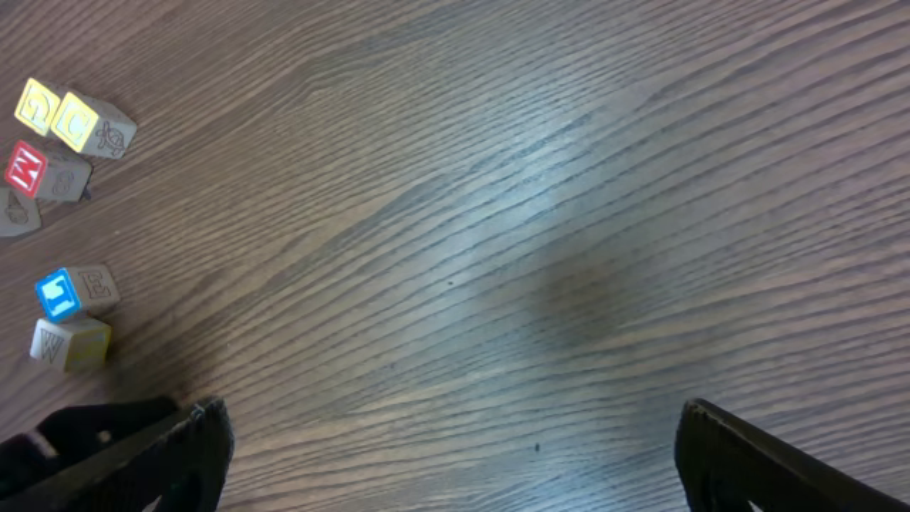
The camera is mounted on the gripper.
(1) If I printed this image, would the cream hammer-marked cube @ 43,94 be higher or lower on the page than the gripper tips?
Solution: higher
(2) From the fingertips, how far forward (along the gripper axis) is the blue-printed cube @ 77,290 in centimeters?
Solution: 19.5 centimeters
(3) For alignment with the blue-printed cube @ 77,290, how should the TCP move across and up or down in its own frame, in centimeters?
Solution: left: 25.2 centimeters and down: 7.8 centimeters
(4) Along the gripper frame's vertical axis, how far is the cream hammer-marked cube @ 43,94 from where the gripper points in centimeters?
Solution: up: 4.2 centimeters
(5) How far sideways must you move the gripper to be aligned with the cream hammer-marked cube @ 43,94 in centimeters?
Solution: left: 27.0 centimeters
